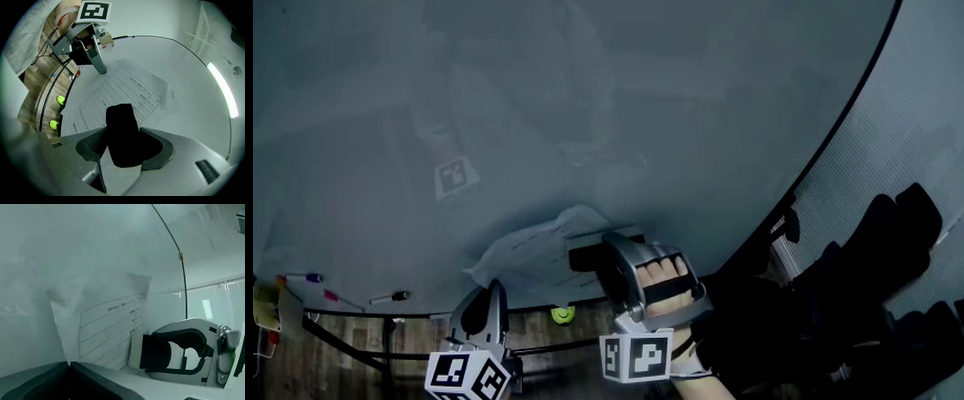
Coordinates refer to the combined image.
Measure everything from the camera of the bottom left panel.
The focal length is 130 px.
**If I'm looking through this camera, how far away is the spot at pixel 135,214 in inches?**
About 13.0 inches.

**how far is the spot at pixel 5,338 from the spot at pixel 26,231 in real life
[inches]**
About 4.4 inches.

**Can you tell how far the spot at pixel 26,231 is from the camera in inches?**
About 3.7 inches.

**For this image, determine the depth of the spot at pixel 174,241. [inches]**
About 28.6 inches.

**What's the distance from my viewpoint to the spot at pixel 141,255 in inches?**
About 11.5 inches.

